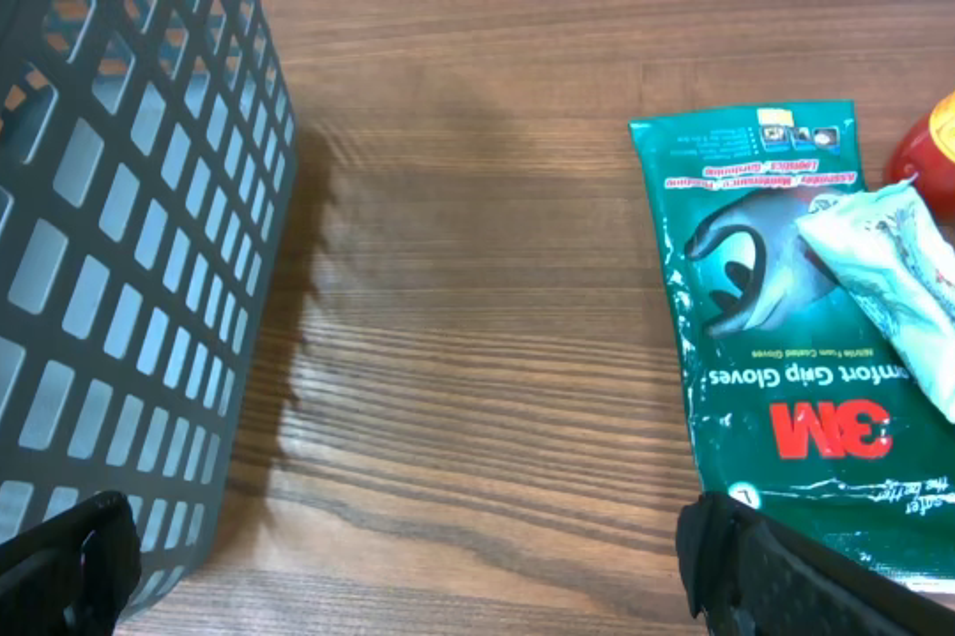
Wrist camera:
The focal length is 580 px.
Q: Measure how far the sriracha bottle is from the gripper's fingertips. Use inches. Answer in JSON.
A: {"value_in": 15.4}
